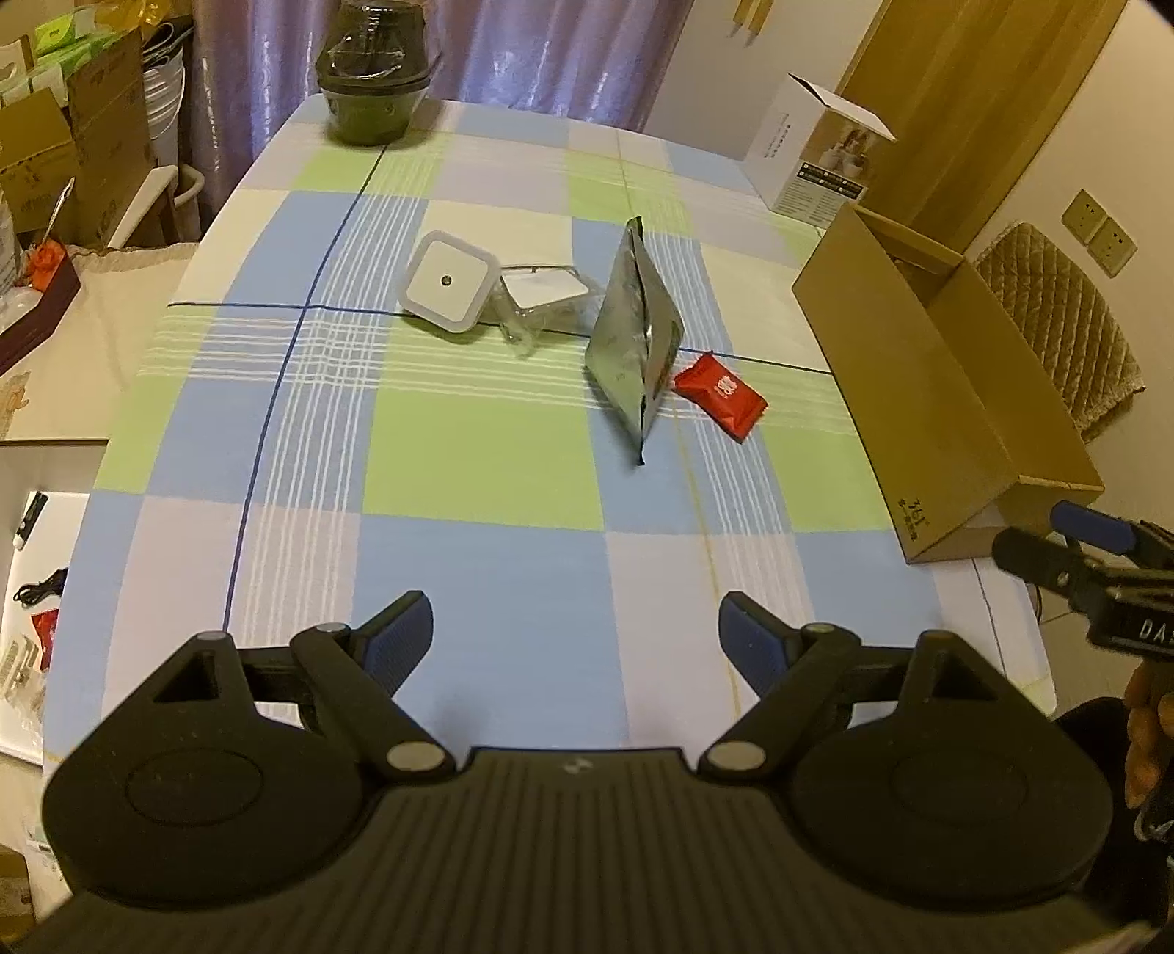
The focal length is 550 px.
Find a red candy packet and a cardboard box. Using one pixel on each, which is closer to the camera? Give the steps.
Red candy packet: pixel (711, 385), depth: about 41.4 cm
Cardboard box: pixel (972, 442), depth: about 32.9 cm
Comparison: 32.9 < 41.4
Closer to the camera: cardboard box
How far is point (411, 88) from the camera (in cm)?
46.3
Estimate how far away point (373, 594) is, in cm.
27.9
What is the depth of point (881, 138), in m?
0.553
